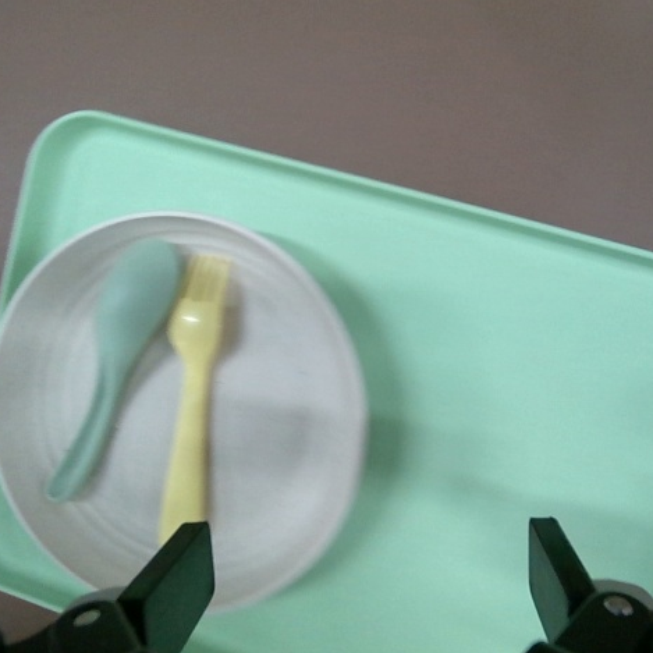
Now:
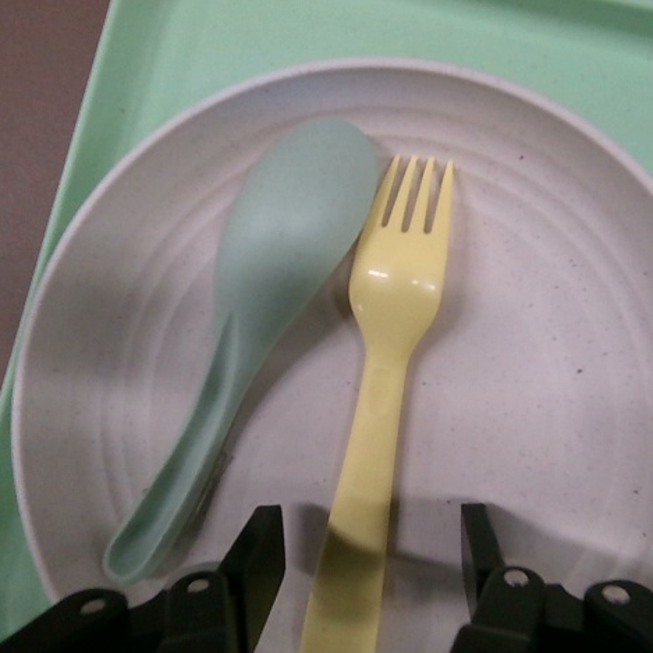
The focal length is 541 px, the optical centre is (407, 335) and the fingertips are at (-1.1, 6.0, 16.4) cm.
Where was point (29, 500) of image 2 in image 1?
[0, 460]
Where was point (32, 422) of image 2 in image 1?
out of view
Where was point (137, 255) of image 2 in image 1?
[52, 316]
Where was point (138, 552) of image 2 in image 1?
[65, 485]
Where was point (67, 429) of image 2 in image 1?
[19, 417]
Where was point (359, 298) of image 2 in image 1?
[179, 338]
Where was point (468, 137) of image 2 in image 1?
[233, 245]
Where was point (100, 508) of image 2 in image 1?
[42, 462]
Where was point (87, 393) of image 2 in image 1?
[29, 396]
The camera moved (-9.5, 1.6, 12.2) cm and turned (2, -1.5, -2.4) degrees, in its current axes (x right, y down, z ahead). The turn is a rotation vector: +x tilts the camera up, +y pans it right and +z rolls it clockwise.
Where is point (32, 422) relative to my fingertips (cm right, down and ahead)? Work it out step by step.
Same point in image 1: out of view, so can't triangulate
Depth by eye ≈ 15.4 cm
Right of the camera = (x − centre x) × depth ÷ focal length = (32 − 407) × 15.4 ÷ 541 = -10.7 cm
Down from the camera = (y − centre y) × depth ÷ focal length = (422 − 335) × 15.4 ÷ 541 = 2.5 cm
From the fingertips = (right, down, depth) − fingertips = (-10.7, 2.5, 15.4) − (-1.1, 6.0, 16.4) = (-9.6, -3.5, -1.0) cm
Between the fingers? no
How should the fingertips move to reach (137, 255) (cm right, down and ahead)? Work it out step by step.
Same point in image 1: (52, 316)
Lens distortion: small
Without the rotation = (52, 316) rotated by (-2, 1.5, 2.4) degrees = (73, 321)
Disparity in y = 321 − 255 = 66 px
Pixels from centre = 321 − 335 = -14 px
Depth = (focal length × move down − pixels from centre × move ahead) ÷ disparity = (541 × 1.6 − (-14) × 12.2) ÷ 66 = (865.6 − (-170.8)) ÷ 66 = 1036.4 ÷ 66 = 15.7 cm
Right of the camera = (x − centre x) × depth ÷ focal length = (137 − 407) × 15.7 ÷ 541 = -7.8 cm
Down from the camera = (y − centre y) × depth ÷ focal length = (255 − 335) × 15.7 ÷ 541 = -2.3 cm
From the fingertips = (right, down, depth) − fingertips = (-7.8, -2.3, 15.7) − (-1.1, 6.0, 16.4) = (-6.7, -8.3, -0.7) cm
Between the fingers? no
